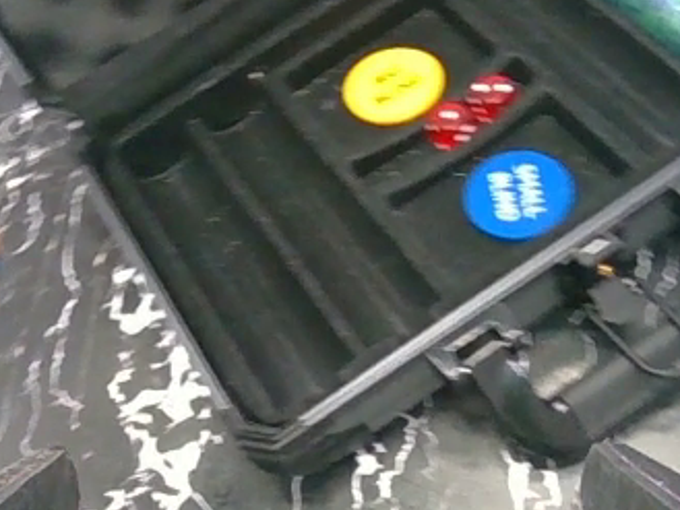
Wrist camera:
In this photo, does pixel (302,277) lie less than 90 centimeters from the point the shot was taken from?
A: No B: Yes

B

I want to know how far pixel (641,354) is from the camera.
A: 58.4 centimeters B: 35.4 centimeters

B

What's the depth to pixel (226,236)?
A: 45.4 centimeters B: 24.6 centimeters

A

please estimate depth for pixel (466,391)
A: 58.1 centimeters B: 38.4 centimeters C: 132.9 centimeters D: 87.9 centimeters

B

